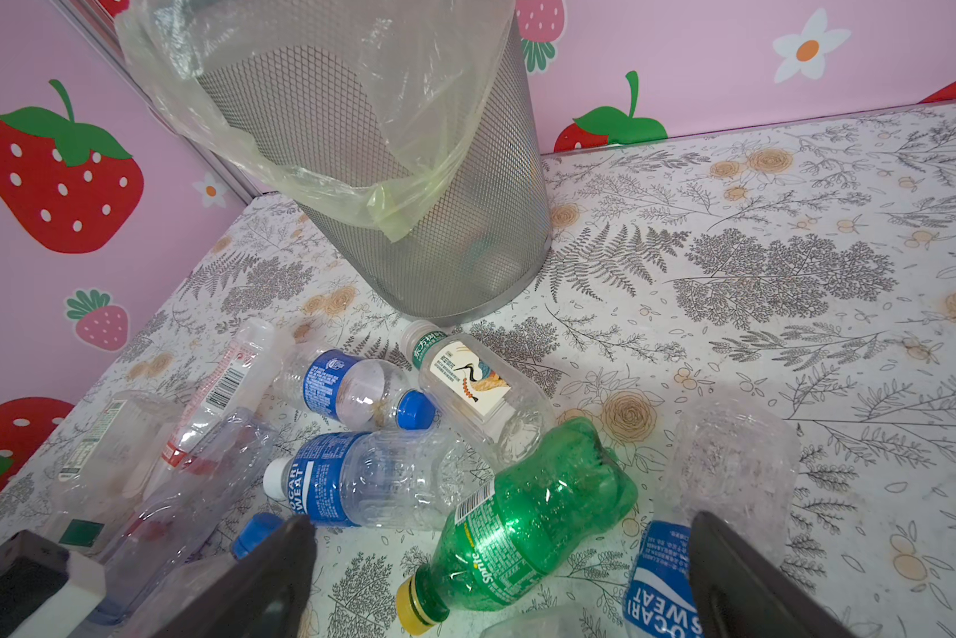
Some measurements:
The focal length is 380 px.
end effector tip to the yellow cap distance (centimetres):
18
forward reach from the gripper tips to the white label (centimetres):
16
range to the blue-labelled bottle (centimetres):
18
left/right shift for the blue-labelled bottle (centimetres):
8 to the right
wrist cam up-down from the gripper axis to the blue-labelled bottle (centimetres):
10 down
